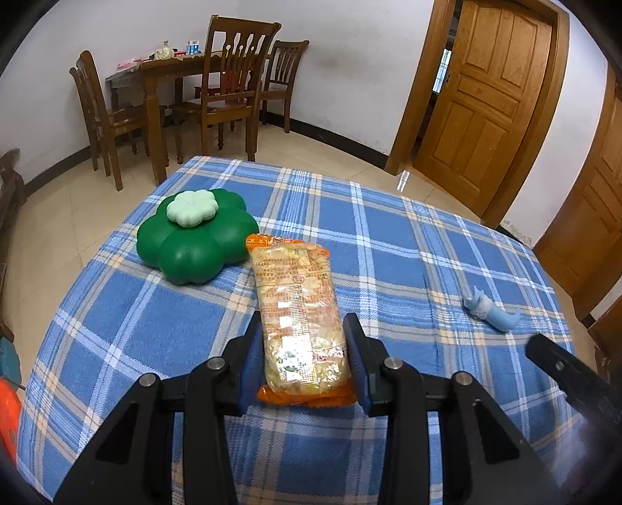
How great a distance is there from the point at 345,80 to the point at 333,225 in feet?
6.195

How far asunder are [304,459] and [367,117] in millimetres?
1976

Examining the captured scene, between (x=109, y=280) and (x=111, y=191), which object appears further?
(x=111, y=191)

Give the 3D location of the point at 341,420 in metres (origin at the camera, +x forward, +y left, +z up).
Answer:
(0.106, -0.018, -0.088)

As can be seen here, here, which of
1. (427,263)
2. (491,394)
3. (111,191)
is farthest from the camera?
(111,191)

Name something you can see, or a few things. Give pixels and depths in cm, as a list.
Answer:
- green clover-shaped box (193, 236): 14.5 cm
- blue plaid tablecloth (388, 248): 21.0 cm
- snack packet (299, 310): 11.3 cm
- light blue curved tube (491, 310): 15.4 cm

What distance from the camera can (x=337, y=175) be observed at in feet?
5.037

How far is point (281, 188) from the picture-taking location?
251mm

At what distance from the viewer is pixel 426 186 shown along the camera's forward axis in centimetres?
172.0

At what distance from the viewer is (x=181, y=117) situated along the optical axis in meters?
1.073

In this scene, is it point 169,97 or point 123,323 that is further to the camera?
point 169,97

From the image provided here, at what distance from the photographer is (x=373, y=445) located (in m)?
0.096

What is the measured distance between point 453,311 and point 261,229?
0.178 m

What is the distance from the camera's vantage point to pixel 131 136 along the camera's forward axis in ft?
4.676

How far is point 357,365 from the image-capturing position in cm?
8.3

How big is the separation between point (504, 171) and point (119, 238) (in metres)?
2.063

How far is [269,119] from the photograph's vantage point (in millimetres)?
2121

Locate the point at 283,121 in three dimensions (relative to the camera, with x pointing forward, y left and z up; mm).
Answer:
(2047, 238, 1310)
